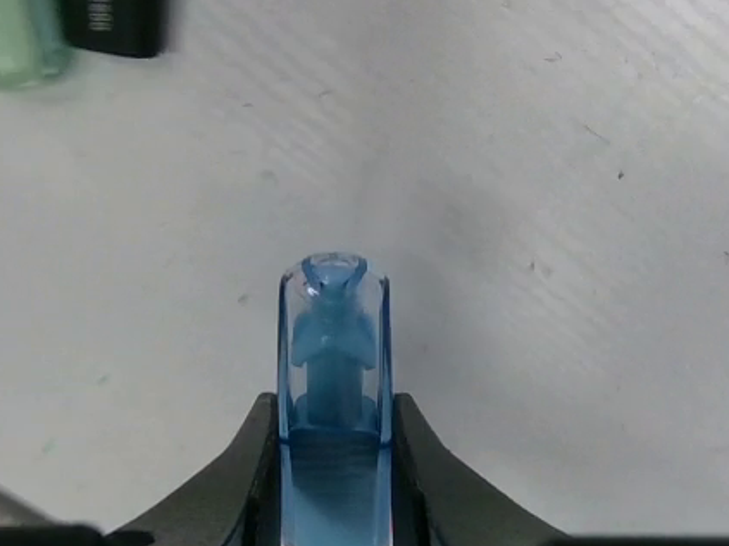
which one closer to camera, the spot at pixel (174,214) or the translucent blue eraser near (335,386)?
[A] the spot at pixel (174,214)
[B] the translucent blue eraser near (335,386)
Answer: [B] the translucent blue eraser near (335,386)
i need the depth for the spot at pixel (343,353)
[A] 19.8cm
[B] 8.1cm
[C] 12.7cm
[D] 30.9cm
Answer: [C] 12.7cm
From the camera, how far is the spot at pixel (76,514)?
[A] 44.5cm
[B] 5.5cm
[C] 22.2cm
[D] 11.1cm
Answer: [C] 22.2cm
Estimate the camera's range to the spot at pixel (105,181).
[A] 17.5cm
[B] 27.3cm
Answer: [A] 17.5cm
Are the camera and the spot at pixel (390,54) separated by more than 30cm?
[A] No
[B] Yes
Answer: [A] No
